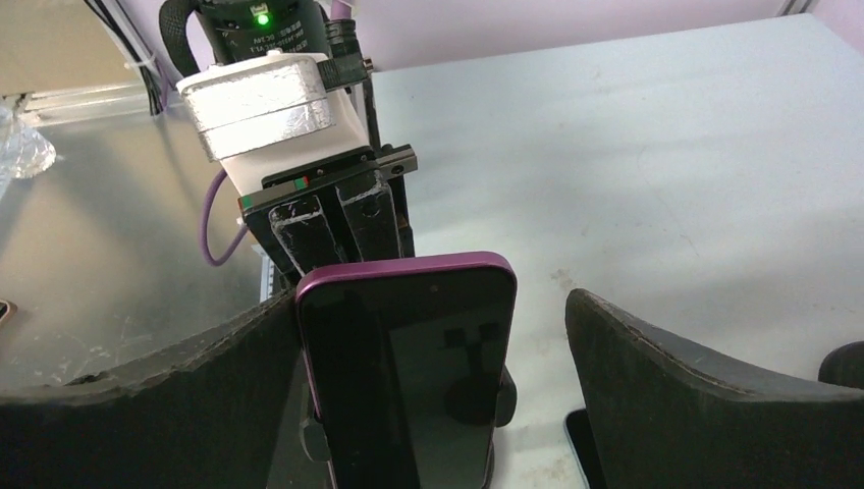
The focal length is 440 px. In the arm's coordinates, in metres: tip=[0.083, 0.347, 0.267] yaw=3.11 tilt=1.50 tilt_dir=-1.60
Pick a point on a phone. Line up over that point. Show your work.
Phone: at (406, 318)
Spot straight below the gripper: (433, 297)
Error right in the picture ≈ -0.009 m
Error up in the picture ≈ -0.009 m
Picture right, in the arm's axes = (cos(yaw), sin(yaw)) = (cos(3.11), sin(3.11)) = (-1.000, 0.032)
Picture up, in the arm's axes = (-sin(yaw), cos(yaw)) = (-0.032, -1.000)
Move = error right × picture right + error up × picture up = -0.009 × (-1.000, 0.032) + (-0.009) × (-0.032, -1.000) = (0.009, 0.009) m
Target = tip + move = (0.083, 0.347) + (0.009, 0.009) = (0.092, 0.356) m
Length of the move = √(0.009² + 0.009²) = 0.013 m
Already lined up (within 0.02 m)? 0.013 < 0.02, so yes
